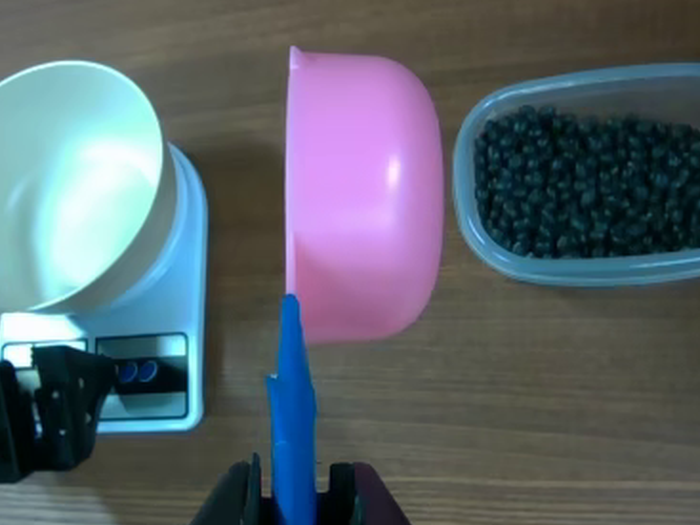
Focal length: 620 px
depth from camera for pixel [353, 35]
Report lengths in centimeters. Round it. 48
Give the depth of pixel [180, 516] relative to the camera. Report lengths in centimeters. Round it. 38
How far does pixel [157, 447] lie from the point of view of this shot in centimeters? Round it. 40
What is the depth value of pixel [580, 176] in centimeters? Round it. 36
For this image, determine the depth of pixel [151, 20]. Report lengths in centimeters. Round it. 52
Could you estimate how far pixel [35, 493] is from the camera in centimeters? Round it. 40
